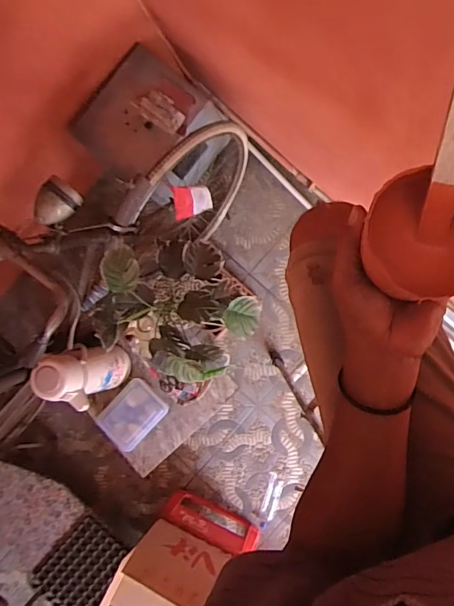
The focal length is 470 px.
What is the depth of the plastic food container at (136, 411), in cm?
171.6
